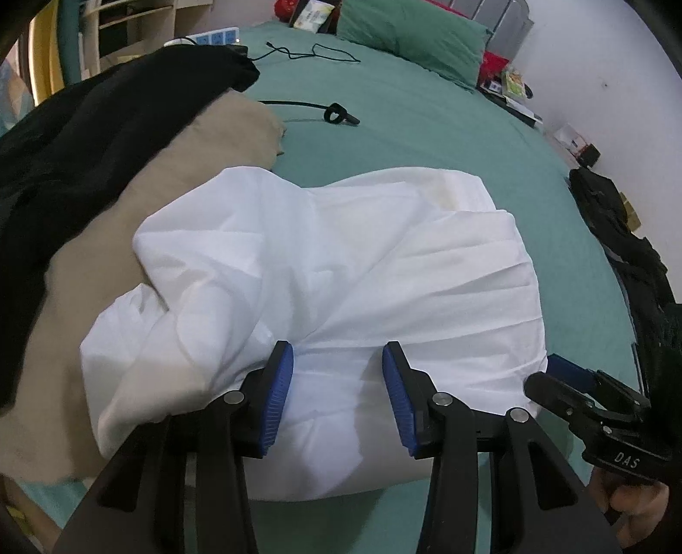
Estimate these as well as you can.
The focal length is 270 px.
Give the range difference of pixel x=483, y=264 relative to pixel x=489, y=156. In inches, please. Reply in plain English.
Around -10.5 inches, I think.

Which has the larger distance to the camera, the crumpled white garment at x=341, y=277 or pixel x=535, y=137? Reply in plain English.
pixel x=535, y=137

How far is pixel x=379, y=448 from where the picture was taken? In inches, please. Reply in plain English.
The depth is 3.9 inches.

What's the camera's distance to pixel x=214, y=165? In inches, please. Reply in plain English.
Close to 5.3 inches.

